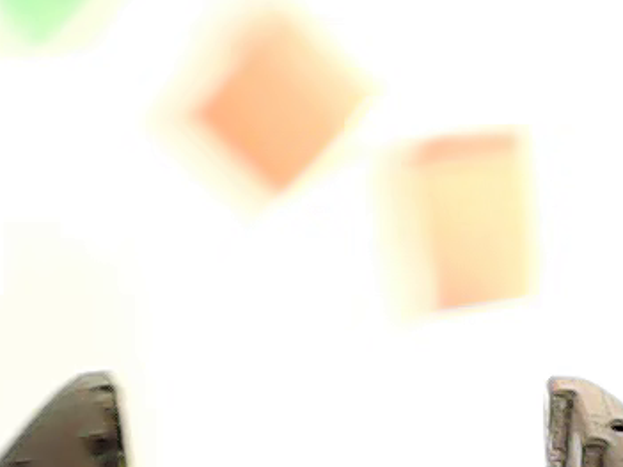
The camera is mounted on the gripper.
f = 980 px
- For this image, is the spot at pixel column 606, row 36 less than 6 cm away from the camera? (yes/no)
- no
- Along the viewing direction, how far away is the spot at pixel column 591, row 66?
- 14.7 cm
- Let me know the depth of the spot at pixel column 82, row 240.
- 17.3 cm
